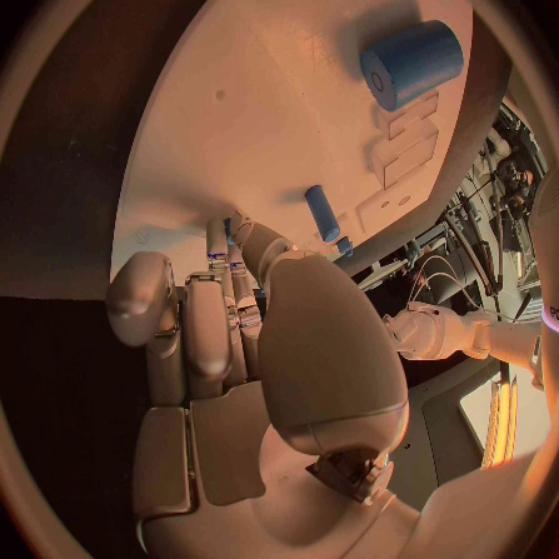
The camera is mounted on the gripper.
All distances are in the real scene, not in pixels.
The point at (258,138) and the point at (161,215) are 8.6 cm apart.
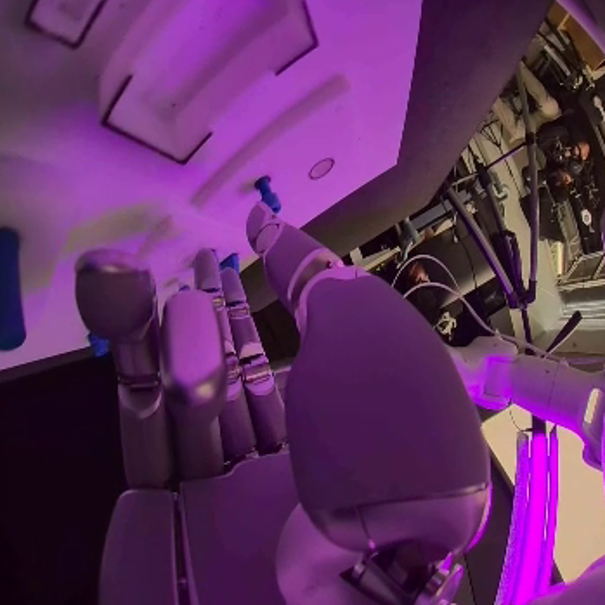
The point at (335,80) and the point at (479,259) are 153.6 cm apart.
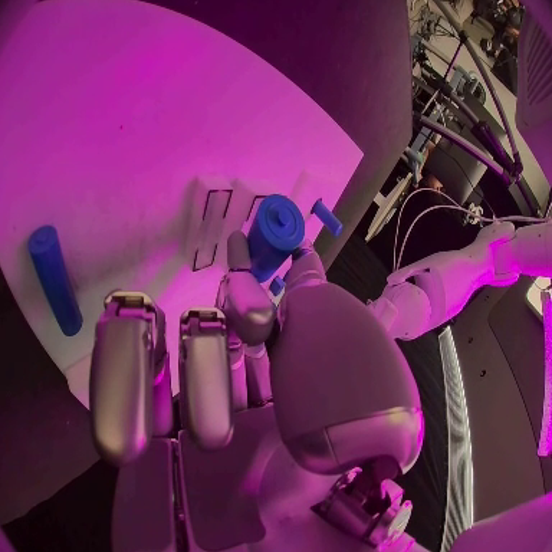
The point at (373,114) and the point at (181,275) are 29.2 cm apart.
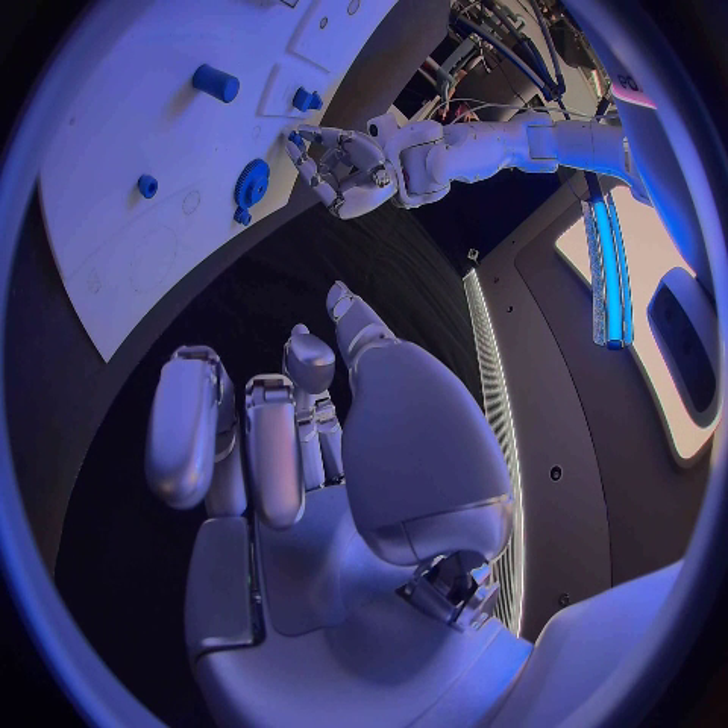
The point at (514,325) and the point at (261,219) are 238.3 cm apart.
